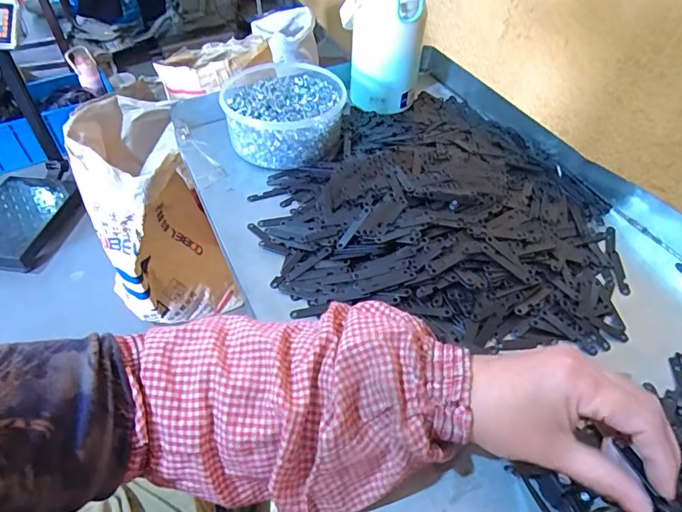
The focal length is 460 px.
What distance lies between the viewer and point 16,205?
1.54m

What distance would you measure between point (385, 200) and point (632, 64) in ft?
3.60

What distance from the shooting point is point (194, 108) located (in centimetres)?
58.9

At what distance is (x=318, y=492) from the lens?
0.947 feet

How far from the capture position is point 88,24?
2.15 meters

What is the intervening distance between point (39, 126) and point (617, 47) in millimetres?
1948

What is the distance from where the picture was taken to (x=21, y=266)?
145.8 centimetres

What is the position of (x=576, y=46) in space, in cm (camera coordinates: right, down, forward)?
(66.6, -59.8, 131.5)

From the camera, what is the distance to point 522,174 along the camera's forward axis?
53.5 centimetres

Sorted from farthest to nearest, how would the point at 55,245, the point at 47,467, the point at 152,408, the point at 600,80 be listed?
the point at 55,245 → the point at 600,80 → the point at 152,408 → the point at 47,467

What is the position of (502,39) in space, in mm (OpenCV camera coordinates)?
(540, -727, 1535)

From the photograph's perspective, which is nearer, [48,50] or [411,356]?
[411,356]

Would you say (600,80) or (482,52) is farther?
(482,52)

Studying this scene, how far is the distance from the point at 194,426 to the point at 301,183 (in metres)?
0.31

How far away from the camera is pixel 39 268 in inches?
59.06

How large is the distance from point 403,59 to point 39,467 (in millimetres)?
547

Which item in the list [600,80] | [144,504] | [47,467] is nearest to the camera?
[47,467]

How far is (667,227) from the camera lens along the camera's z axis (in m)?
0.49

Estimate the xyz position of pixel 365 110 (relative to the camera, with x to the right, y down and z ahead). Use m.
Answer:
(0.034, -0.204, 0.635)

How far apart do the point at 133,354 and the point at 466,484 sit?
0.792 ft

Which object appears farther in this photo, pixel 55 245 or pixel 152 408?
pixel 55 245

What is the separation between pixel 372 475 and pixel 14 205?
1720 millimetres

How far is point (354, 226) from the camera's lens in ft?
1.49
